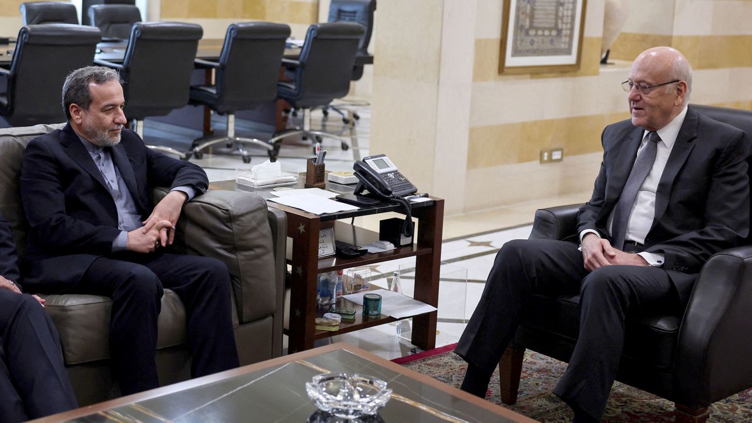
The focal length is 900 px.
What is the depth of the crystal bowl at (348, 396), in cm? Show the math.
Endpoints: (305, 388), (391, 394)
Physical size ~ 18.5 cm
Size in pixels = sqrt((391 - 305)**2 + (394 - 388)**2) = 86 px
Distance = focal length * physical size / size in pixels = 900 * 18.5 / 86 = 193.6 cm
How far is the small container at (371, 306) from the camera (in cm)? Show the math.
Endpoints: (372, 293), (372, 317)
Physical size ~ 9.1 cm
Size in pixels = 317 - 293 = 24 px
Distance = focal length * physical size / size in pixels = 900 * 9.1 / 24 = 341.2 cm
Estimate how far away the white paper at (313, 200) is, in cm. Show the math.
Endpoints: (268, 199), (357, 208)
Physical size ~ 32.3 cm
Size in pixels = sqrt((357 - 268)**2 + (208 - 199)**2) = 89 px
Distance = focal length * physical size / size in pixels = 900 * 32.3 / 89 = 326.6 cm
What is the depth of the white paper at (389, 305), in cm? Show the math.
Endpoints: (342, 296), (437, 310)
Physical size ~ 37.2 cm
Size in pixels = sqrt((437 - 342)**2 + (310 - 296)**2) = 96 px
Distance = focal length * physical size / size in pixels = 900 * 37.2 / 96 = 348.8 cm
